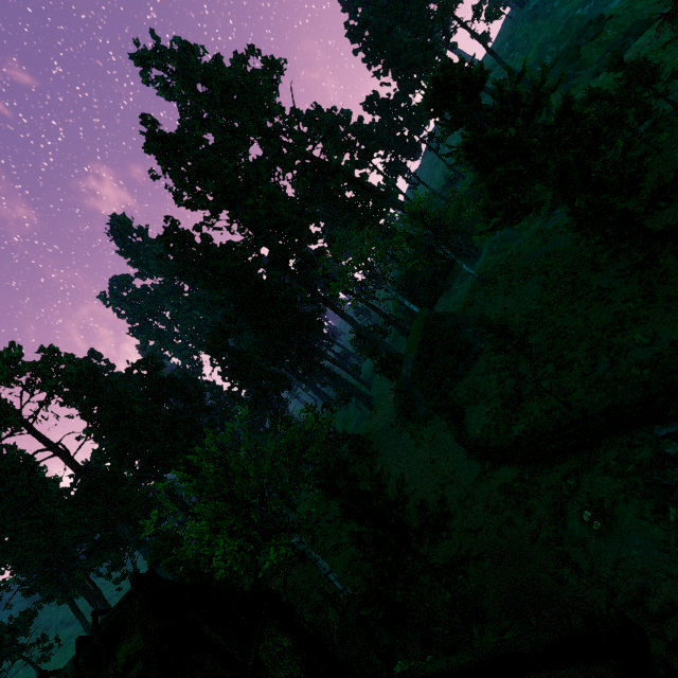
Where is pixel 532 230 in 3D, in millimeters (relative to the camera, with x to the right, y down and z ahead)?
(19890, -11171, 34875)

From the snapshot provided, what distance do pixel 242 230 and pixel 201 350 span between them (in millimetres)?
43309

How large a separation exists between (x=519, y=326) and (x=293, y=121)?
43603 mm

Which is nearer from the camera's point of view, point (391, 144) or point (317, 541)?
point (317, 541)

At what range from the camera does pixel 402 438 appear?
26625 mm

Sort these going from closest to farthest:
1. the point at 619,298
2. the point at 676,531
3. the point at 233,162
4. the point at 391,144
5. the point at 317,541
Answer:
the point at 676,531, the point at 619,298, the point at 317,541, the point at 233,162, the point at 391,144

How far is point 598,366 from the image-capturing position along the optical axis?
42.4 ft

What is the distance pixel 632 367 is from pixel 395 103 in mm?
64288

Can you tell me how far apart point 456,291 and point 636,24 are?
38238mm

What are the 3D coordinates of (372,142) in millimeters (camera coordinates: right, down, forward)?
(5420, -31919, 55062)

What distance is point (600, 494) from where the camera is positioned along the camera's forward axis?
8.77 meters

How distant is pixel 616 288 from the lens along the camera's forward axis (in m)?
15.5

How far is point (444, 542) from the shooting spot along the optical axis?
531 inches

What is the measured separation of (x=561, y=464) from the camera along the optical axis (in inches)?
436

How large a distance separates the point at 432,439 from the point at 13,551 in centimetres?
5320

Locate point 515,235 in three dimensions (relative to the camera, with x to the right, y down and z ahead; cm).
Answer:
(1940, -1136, 3728)

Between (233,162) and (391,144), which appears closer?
(233,162)

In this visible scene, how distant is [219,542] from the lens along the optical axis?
11492 millimetres

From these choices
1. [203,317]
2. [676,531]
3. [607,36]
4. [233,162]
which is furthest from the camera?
[203,317]

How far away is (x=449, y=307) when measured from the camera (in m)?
40.6

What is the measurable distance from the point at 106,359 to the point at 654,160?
248 feet

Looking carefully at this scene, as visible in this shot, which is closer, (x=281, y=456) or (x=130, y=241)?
(x=281, y=456)

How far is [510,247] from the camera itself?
120 ft
